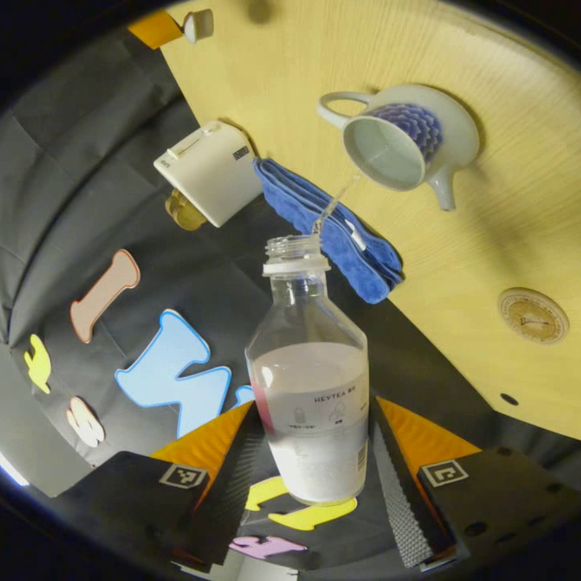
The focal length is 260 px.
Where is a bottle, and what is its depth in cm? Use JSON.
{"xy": [306, 348], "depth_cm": 10.3}
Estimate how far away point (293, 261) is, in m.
0.107
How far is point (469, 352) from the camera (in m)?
0.411
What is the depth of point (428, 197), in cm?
21.9
